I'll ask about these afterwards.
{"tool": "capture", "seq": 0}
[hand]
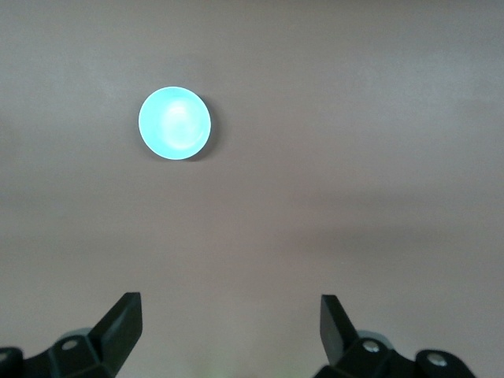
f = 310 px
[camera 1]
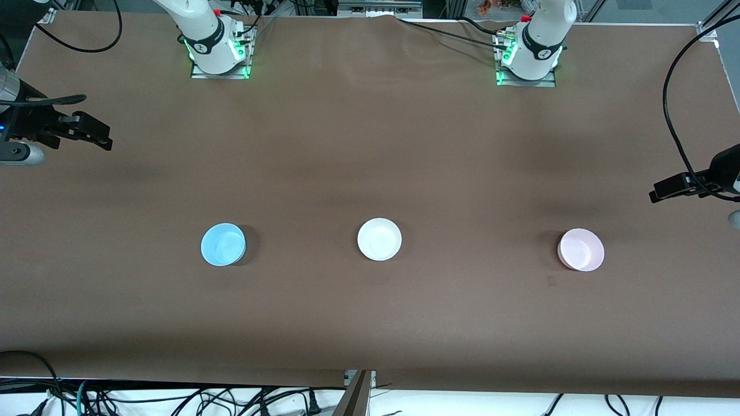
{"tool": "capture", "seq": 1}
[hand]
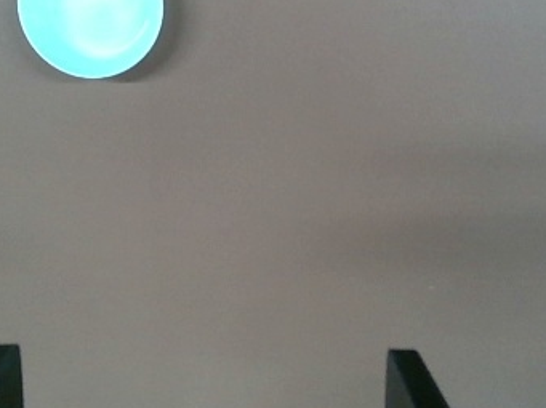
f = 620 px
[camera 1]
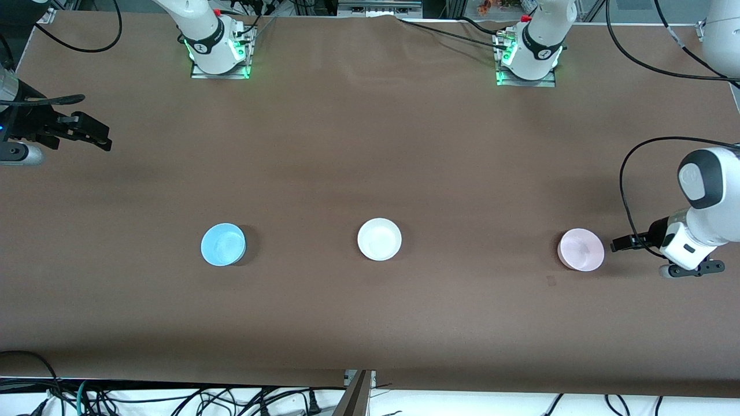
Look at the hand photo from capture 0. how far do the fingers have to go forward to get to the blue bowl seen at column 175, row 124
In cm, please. 40 cm
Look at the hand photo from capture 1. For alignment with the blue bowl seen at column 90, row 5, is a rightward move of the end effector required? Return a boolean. false
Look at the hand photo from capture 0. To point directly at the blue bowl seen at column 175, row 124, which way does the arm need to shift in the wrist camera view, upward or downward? up
